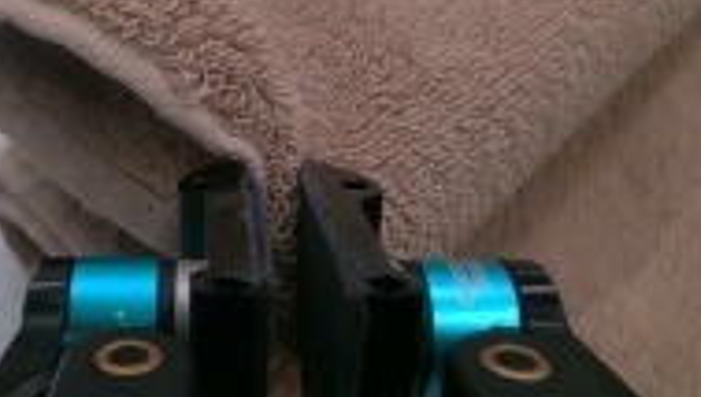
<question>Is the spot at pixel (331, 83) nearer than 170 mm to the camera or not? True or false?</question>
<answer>true</answer>
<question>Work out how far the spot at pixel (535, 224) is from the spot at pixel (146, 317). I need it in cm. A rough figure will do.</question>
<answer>approximately 12 cm</answer>
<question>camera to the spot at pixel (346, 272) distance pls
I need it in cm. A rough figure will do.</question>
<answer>approximately 8 cm</answer>
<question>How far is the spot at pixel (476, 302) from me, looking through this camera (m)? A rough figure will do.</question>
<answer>approximately 0.08 m</answer>
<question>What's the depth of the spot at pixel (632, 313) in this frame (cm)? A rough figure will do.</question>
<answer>approximately 17 cm</answer>
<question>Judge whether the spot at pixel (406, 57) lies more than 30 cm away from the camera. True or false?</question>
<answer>false</answer>
